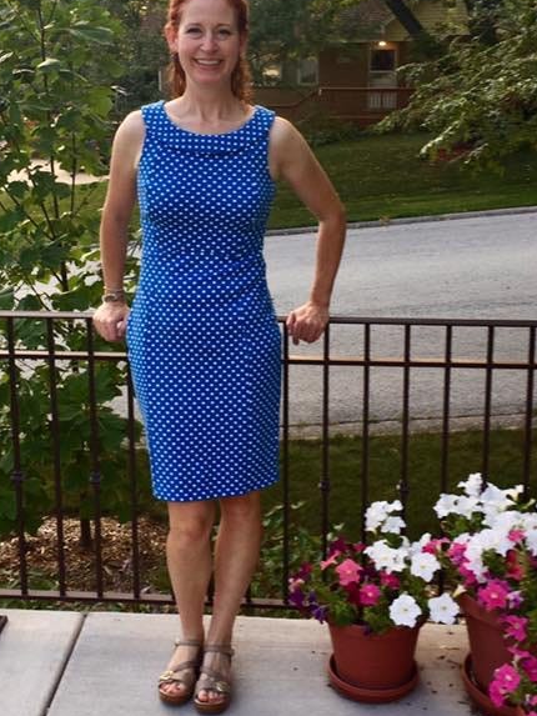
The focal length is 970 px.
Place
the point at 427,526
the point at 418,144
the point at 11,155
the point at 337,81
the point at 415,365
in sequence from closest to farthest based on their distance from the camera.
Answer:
the point at 415,365
the point at 11,155
the point at 427,526
the point at 418,144
the point at 337,81

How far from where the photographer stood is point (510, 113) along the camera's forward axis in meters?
3.79

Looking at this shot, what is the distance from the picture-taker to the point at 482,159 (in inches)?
157

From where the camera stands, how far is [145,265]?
2.39 m

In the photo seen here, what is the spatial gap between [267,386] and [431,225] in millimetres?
10585

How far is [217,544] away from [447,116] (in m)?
2.15

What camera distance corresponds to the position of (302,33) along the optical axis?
48.8 ft

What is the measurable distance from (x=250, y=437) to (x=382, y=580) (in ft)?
1.62

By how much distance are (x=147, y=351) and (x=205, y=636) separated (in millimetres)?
809

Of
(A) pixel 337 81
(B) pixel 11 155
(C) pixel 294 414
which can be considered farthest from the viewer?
(A) pixel 337 81

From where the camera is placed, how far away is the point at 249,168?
2.26 m

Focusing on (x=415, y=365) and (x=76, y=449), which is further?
(x=76, y=449)

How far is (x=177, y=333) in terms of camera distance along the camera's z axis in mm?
2325

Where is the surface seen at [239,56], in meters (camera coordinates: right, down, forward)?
(-0.07, -0.74, 2.33)

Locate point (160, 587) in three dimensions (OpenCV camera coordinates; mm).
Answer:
(-467, 986, 4263)

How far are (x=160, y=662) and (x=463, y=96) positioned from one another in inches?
93.4

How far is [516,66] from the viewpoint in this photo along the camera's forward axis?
3582 millimetres

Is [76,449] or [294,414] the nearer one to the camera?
[76,449]

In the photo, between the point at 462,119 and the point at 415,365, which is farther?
the point at 462,119

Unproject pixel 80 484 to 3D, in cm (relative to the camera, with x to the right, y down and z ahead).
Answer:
(-73, 49, 382)

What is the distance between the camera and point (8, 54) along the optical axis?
10.8 feet

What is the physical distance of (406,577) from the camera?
8.14ft

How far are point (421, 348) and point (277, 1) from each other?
875 centimetres
